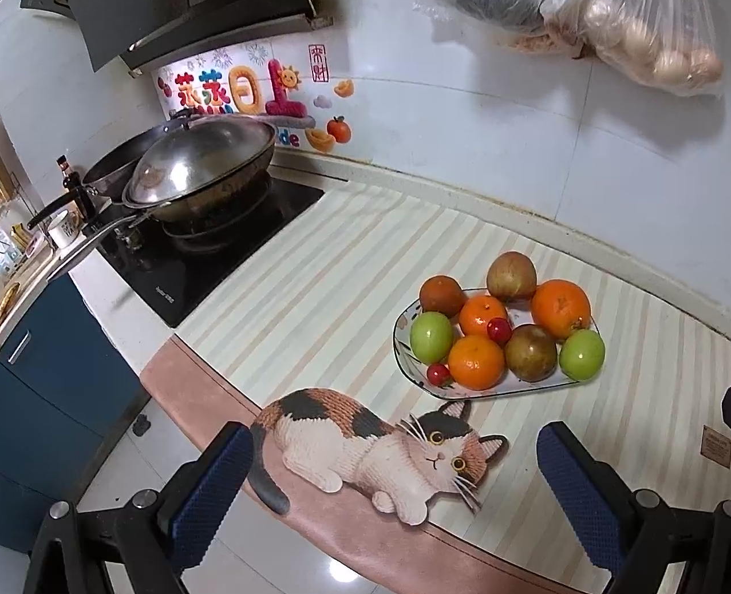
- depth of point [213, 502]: 3.1 inches
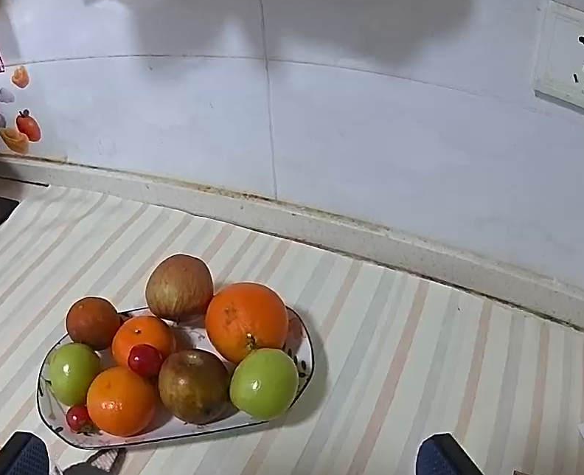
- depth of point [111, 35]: 19.5 inches
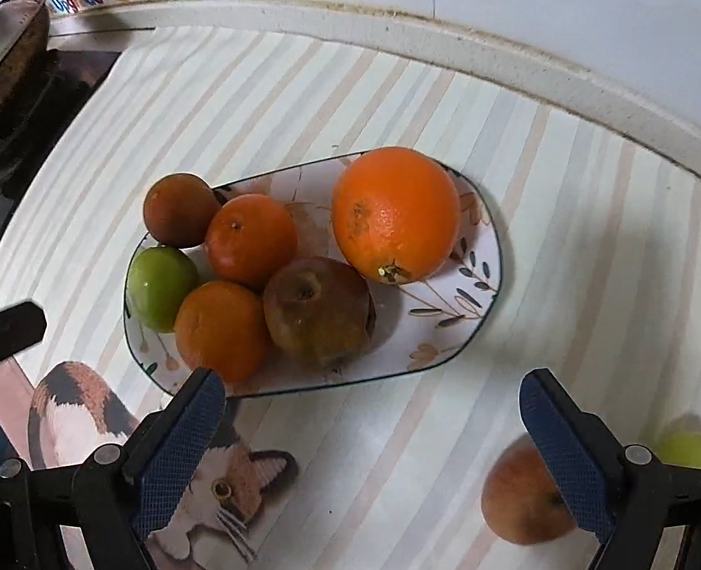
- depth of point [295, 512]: 9.2 inches
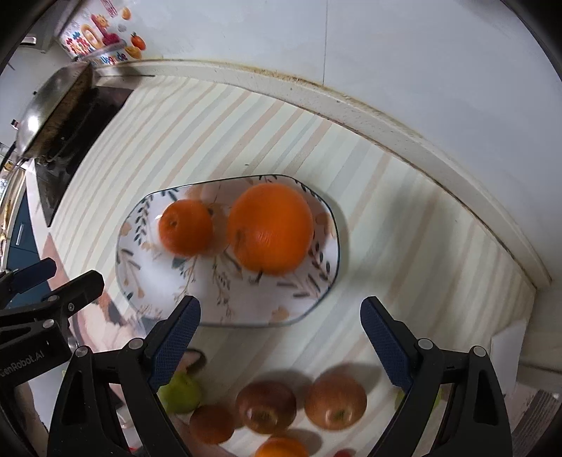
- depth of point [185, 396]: 7.0 inches
